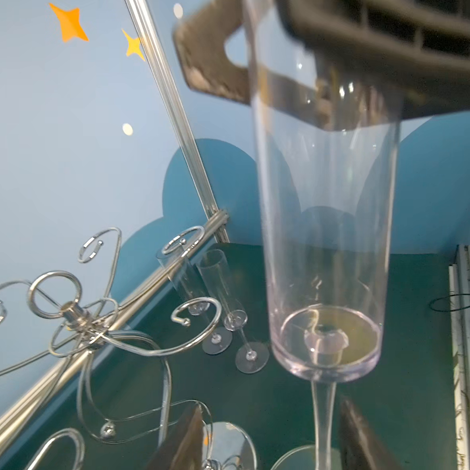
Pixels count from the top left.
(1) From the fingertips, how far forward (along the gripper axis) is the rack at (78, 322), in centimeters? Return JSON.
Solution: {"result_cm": 10.6}
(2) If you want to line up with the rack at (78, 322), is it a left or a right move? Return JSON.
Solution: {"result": "left"}
